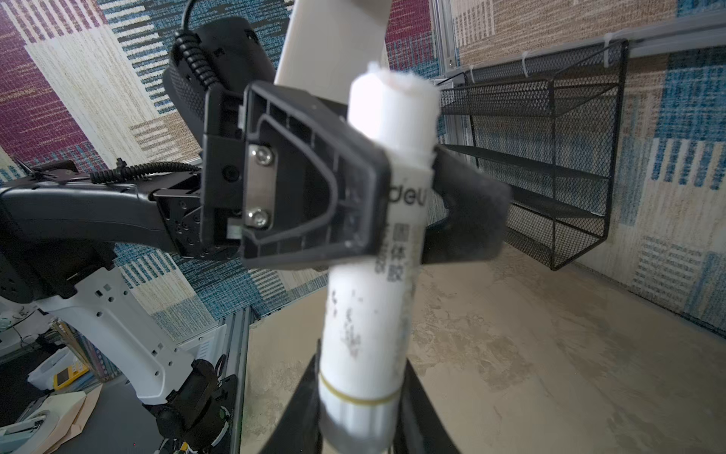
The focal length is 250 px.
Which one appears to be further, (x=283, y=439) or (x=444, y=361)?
(x=444, y=361)

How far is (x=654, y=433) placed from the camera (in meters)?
0.302

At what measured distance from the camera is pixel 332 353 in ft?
0.216

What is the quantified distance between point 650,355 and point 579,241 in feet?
0.598

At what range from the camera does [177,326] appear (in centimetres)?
71.2

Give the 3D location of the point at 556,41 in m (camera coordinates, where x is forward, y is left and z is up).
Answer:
(0.437, -0.339, 0.292)

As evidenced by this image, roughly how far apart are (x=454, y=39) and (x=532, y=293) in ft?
1.937

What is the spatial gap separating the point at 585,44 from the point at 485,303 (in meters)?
0.431

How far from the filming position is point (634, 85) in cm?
37.2

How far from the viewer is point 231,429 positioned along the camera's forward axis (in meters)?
0.457

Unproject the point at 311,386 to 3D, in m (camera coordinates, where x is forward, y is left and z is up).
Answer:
(0.074, 0.014, -0.044)

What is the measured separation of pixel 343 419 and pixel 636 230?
0.607 meters

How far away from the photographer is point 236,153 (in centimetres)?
10.3

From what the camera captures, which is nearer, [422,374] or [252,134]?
[252,134]

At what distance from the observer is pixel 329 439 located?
0.222 ft

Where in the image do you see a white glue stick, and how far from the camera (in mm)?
(369, 314), 61 mm

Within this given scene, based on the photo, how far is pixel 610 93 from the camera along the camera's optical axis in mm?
365

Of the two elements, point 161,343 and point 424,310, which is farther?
point 424,310
